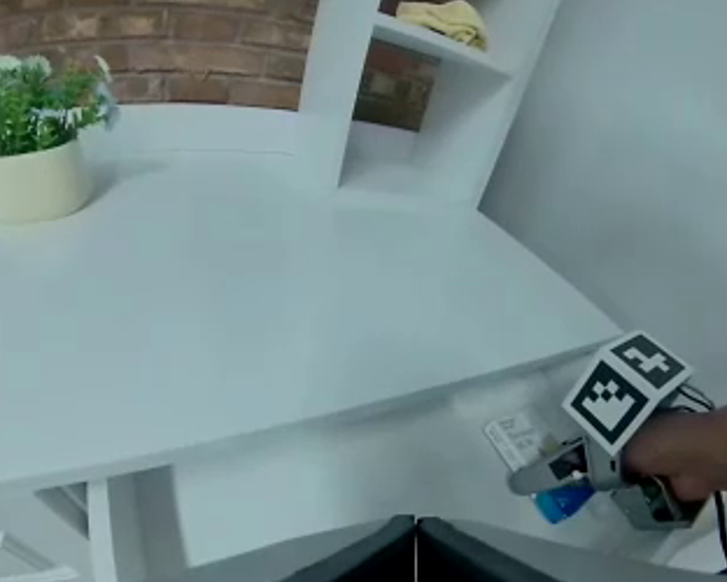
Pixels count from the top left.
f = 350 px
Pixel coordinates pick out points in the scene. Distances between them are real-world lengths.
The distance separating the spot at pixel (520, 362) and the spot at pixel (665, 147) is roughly 647 mm.
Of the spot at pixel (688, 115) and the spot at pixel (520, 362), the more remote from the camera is the spot at pixel (688, 115).
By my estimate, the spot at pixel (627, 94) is 623 mm from the camera.
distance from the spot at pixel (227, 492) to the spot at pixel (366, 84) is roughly 795 mm
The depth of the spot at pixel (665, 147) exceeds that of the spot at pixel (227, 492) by 281 mm.
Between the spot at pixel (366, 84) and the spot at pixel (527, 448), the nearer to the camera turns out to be the spot at pixel (527, 448).
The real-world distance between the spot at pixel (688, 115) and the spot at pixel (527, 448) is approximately 727 mm.
